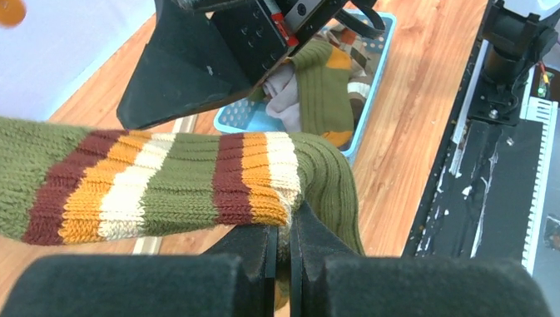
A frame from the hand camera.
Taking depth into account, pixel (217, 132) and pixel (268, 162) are 50.0 cm apart.
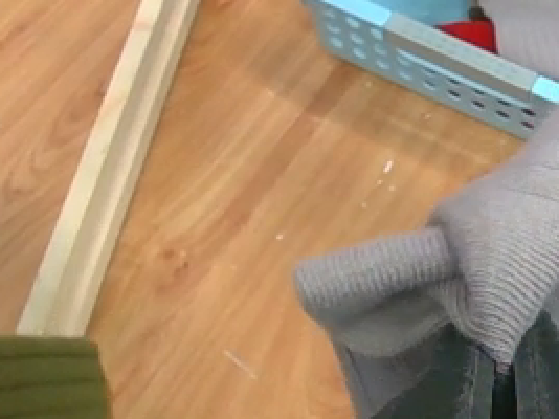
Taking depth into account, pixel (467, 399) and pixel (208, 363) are 38.9 cm apart.
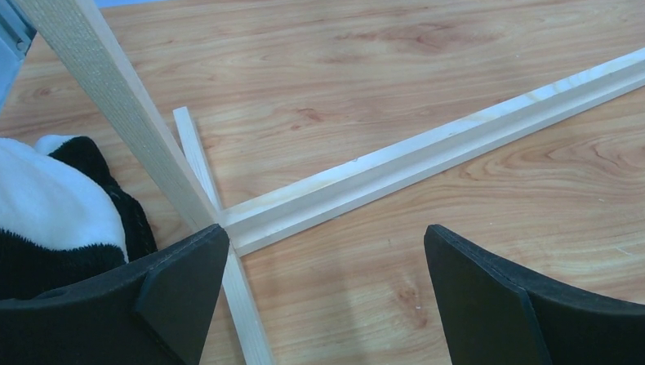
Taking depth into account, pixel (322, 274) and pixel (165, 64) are 28.2 cm apart.
